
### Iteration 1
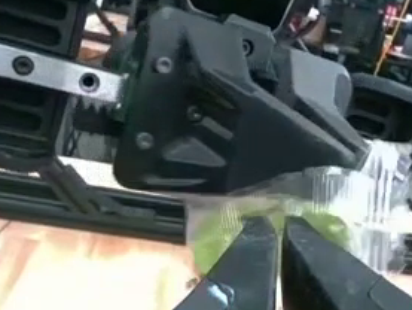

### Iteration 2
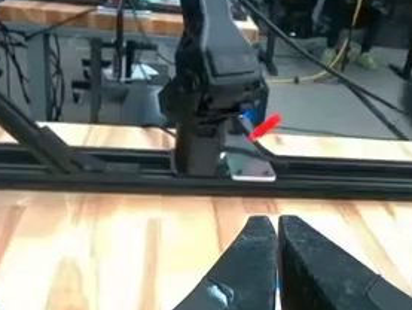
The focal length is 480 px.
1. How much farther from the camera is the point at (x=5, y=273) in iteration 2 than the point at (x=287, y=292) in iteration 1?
30.2 cm
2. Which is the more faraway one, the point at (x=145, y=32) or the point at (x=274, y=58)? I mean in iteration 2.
the point at (x=274, y=58)
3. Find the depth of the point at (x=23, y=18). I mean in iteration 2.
around 149.4 cm
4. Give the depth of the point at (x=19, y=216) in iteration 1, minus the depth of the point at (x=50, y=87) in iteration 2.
-104.8 cm
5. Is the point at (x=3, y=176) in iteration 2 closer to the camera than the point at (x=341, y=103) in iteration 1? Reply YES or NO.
NO
